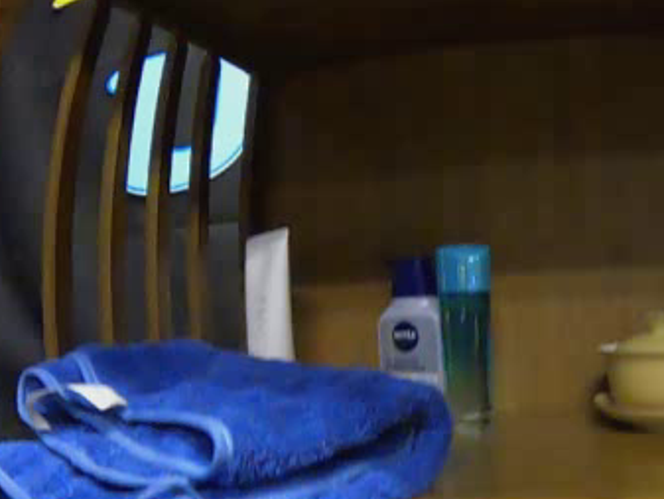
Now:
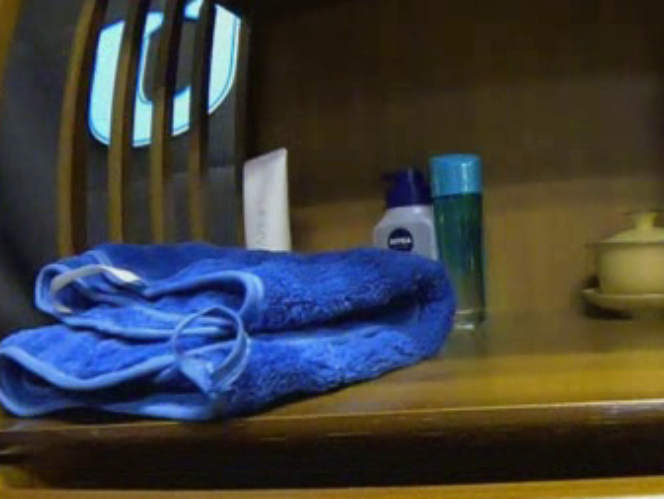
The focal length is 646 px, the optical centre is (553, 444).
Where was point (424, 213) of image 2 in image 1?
[430, 307]
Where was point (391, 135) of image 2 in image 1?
[399, 211]
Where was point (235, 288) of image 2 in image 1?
[205, 439]
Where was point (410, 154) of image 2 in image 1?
[419, 237]
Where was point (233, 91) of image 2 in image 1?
[238, 154]
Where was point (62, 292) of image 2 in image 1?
[41, 403]
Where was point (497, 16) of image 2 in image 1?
[515, 84]
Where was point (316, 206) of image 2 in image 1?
[321, 286]
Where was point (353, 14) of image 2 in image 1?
[365, 76]
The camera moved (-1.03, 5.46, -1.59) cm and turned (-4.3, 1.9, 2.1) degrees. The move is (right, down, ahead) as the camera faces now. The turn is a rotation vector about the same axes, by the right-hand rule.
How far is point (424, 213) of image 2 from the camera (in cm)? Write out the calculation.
In image 1: (430, 307)
Lens distortion: too large to triangulate
Estimated depth ≈ 44.2 cm
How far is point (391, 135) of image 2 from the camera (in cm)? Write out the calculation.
In image 1: (399, 211)
Lens distortion: too large to triangulate
Estimated depth ≈ 47.7 cm
